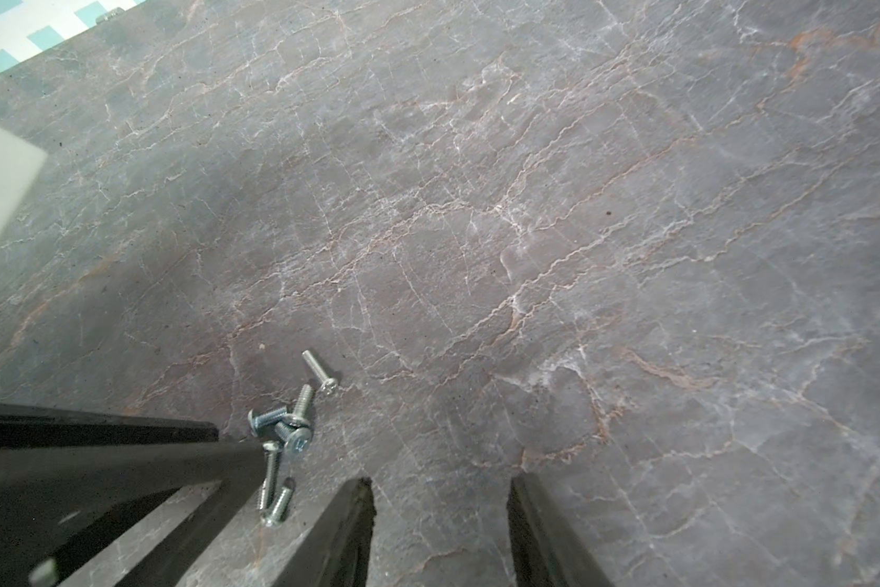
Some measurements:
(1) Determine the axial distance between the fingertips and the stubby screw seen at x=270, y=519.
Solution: 0.027 metres
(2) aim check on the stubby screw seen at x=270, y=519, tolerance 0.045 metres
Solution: no
